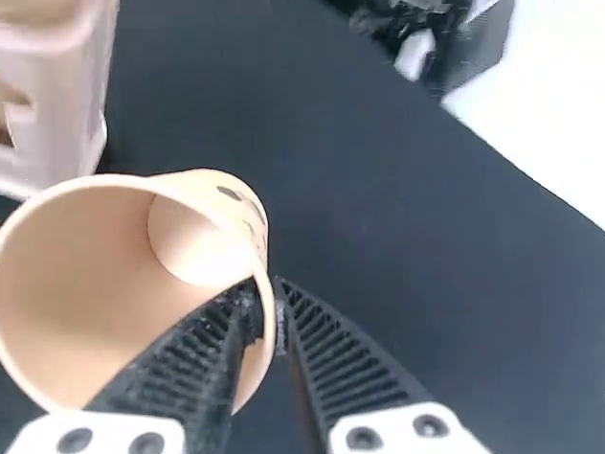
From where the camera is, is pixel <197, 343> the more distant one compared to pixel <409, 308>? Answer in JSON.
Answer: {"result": false}
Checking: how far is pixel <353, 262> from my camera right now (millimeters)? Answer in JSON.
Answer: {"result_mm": 353}
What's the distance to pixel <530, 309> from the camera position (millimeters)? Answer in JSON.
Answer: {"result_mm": 415}
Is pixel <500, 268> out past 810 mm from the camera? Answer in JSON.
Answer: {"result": false}
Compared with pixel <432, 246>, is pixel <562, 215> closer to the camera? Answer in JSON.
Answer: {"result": false}
